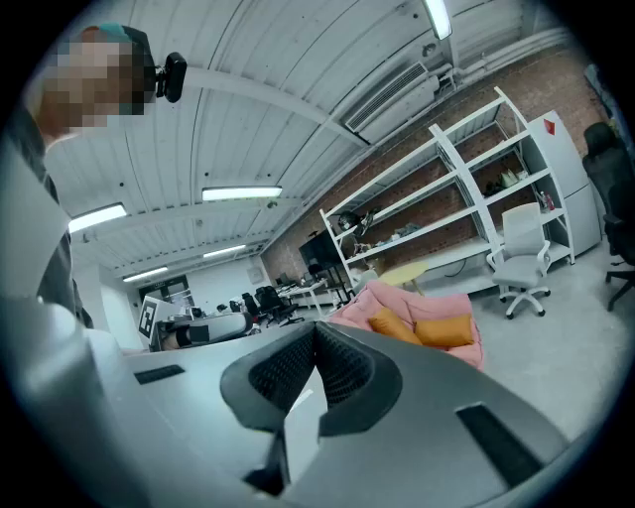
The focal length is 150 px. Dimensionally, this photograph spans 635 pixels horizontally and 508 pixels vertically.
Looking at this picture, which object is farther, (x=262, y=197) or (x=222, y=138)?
(x=262, y=197)

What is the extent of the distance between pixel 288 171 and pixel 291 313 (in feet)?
10.212

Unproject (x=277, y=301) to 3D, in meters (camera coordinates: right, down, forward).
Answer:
(-1.012, 1.264, 3.622)

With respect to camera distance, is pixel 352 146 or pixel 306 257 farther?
pixel 306 257

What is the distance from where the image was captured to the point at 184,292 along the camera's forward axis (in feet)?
14.026

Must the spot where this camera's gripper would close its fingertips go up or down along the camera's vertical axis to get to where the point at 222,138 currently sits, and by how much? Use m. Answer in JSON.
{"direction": "up", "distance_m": 1.367}

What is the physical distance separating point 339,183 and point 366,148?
2.858ft

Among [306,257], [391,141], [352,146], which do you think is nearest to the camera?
[391,141]

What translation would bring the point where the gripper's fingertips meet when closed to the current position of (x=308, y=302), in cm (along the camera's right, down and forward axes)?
(-28.2, 154.3, 444.3)

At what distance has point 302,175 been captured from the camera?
9.242 feet

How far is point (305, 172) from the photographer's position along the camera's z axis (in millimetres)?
2766

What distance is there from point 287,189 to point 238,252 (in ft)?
11.576

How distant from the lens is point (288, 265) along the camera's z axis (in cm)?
494.4

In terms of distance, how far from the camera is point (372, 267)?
223.9 centimetres

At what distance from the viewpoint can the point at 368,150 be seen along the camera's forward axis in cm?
217.9

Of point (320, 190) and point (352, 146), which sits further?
point (320, 190)

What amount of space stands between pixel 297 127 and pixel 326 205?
1.795 m

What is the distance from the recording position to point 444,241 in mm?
1857

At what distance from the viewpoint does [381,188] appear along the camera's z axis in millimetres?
2209

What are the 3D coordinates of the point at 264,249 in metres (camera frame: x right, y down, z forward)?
(-2.091, -0.071, 5.733)

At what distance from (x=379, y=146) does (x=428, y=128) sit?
0.845 metres

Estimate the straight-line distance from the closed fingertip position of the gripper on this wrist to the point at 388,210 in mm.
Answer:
1982

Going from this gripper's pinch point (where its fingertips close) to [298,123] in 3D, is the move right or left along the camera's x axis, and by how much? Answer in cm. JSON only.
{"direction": "left", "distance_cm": 24.0}

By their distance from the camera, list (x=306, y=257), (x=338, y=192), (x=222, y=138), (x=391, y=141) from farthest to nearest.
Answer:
(x=306, y=257)
(x=338, y=192)
(x=391, y=141)
(x=222, y=138)

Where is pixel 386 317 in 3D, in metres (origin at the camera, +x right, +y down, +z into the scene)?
(0.397, 0.377, 0.775)

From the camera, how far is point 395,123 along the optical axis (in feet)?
5.480

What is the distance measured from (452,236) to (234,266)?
6545mm
